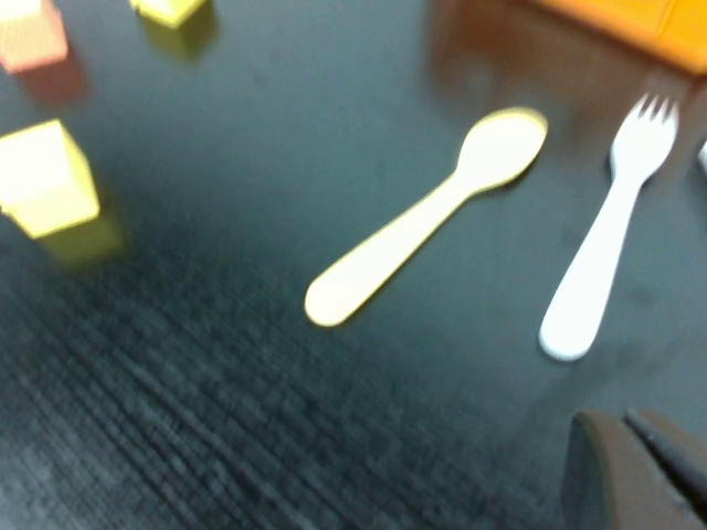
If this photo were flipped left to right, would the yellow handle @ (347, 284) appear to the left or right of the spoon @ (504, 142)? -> right
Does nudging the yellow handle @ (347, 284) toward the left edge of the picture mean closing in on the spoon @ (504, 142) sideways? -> no
